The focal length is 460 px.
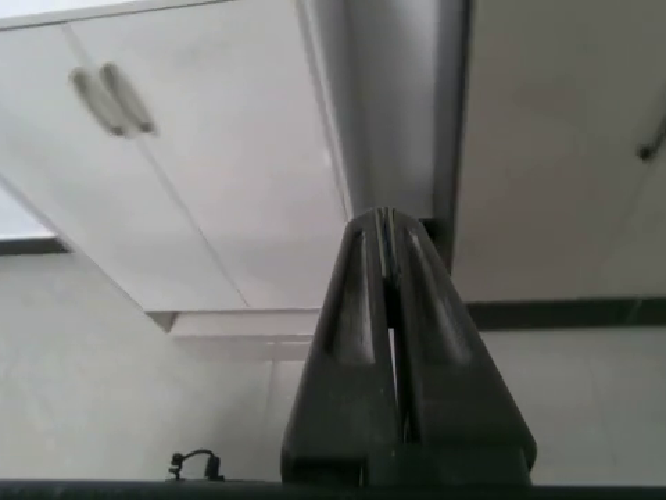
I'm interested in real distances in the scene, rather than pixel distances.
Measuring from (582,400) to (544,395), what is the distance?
0.084 meters

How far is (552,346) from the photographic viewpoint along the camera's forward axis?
3.506 ft

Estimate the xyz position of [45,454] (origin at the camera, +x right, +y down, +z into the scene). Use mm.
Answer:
(-683, 485, 1099)

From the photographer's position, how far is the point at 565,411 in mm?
1016

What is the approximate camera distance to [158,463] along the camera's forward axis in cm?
106.2

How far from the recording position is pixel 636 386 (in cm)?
101.8

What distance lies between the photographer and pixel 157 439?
42.71 inches

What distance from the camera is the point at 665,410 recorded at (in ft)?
3.264

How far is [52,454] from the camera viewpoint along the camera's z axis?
109.8 centimetres

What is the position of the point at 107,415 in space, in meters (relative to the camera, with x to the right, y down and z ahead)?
(-0.547, 0.401, 1.119)

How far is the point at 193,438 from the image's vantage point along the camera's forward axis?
3.531ft

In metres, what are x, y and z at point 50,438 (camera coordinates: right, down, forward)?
(-0.679, 0.452, 1.114)

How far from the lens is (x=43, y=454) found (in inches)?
43.31
